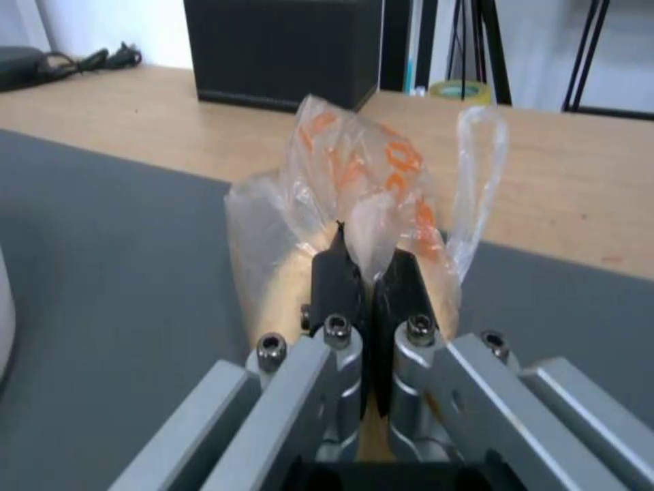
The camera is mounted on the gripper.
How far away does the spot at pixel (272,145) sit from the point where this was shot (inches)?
12.1
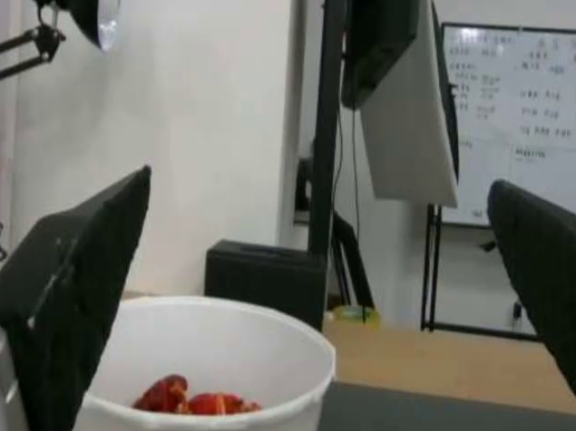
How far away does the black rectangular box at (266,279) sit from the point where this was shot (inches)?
28.8
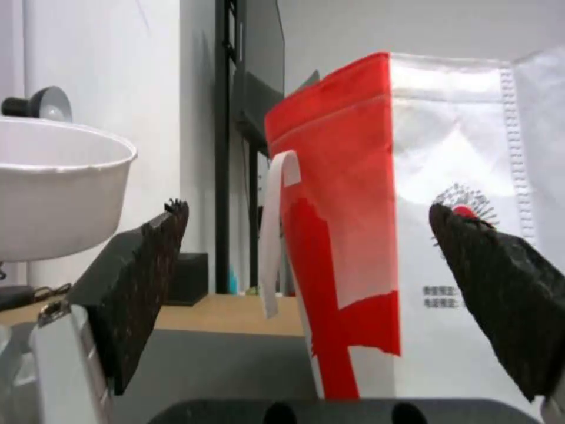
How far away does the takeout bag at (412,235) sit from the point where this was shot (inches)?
7.7
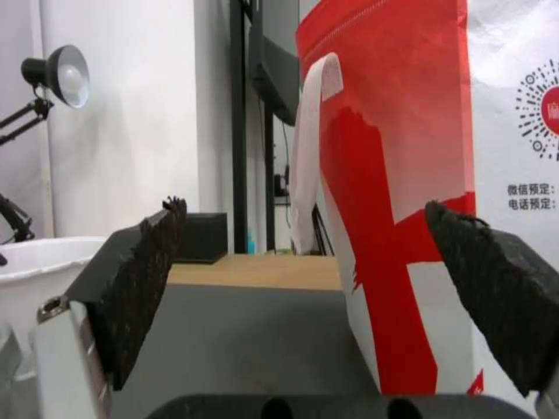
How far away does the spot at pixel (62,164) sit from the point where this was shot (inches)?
38.4
